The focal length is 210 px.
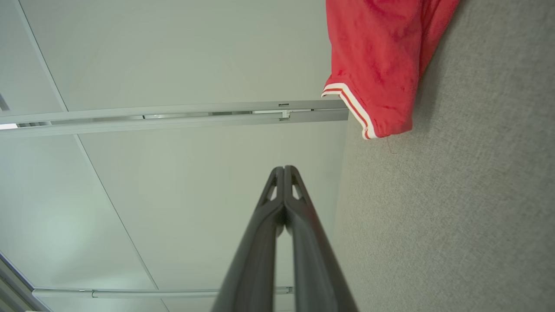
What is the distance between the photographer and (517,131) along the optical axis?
0.09 meters

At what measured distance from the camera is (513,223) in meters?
0.10

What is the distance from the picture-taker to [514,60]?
9.2 centimetres

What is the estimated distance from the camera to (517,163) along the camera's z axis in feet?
0.31

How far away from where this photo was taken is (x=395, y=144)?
0.584ft
